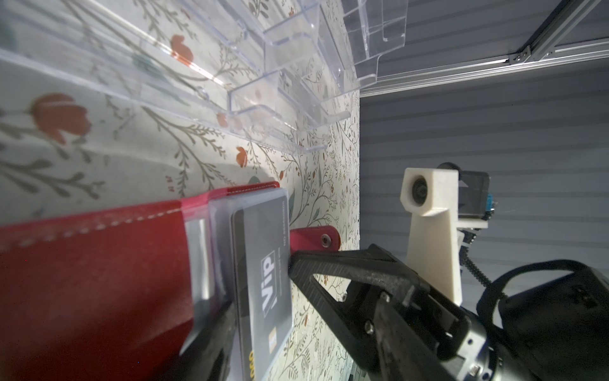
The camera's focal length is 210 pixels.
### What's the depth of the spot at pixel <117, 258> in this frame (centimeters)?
6.3 cm

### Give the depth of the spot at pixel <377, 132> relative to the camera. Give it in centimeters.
70.3 cm

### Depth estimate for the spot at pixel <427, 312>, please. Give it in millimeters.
128 mm

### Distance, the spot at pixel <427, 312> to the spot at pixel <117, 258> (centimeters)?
15.3 cm

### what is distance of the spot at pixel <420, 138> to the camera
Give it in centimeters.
65.6 cm

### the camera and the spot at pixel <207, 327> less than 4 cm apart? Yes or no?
no

